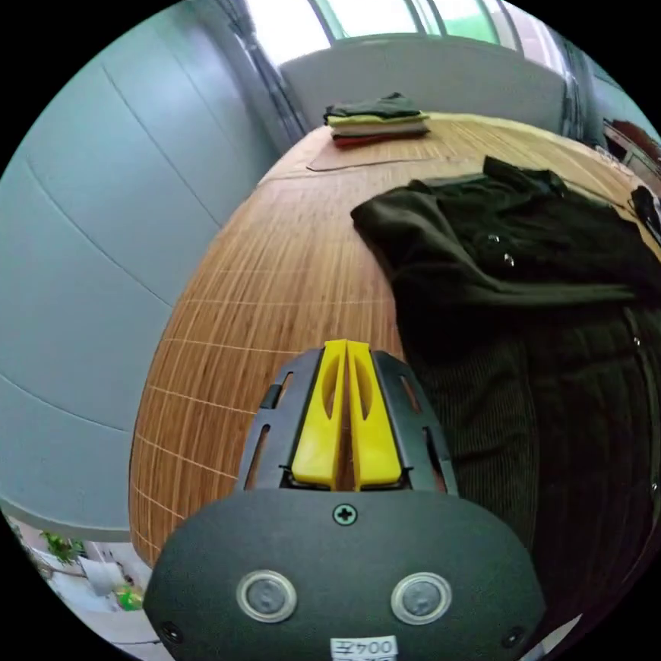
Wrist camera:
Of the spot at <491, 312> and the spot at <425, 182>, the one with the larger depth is the spot at <425, 182>.
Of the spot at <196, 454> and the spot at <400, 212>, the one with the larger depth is the spot at <400, 212>.
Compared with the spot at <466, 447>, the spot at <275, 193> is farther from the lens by two hundred sixty-two millimetres.
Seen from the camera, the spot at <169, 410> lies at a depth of one hundred seventy-eight millimetres.
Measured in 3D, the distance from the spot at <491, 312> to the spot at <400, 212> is one hundred thirty-eight millimetres.
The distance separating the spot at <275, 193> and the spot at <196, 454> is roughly four hundred thirty-five millimetres.
